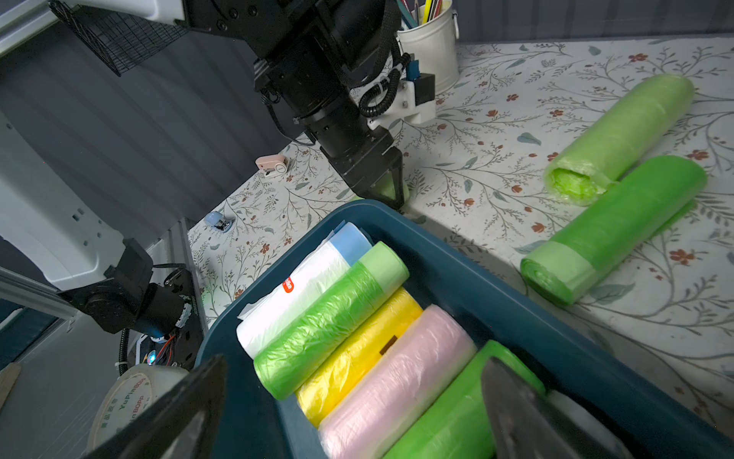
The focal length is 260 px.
Ignoring left and right, is the pale pink roll seen at <426, 357> up or down from the light green roll seen at <579, 176> in the picture?
down
Image-space vertical direction needed to move the yellow roll seen at <358, 354> onto the light green roll seen at <579, 176>: up or down?
up
Lateral alignment with the light green roll seen at <579, 176>: which direction should the gripper move?
right
To line up sideways with the pale pink roll seen at <426, 357>, should the gripper move to the left or to the right?
right
Left or right: which way does the light green roll seen at <579, 176> travel to reach the yellow roll seen at <358, 354> in this shot?
left
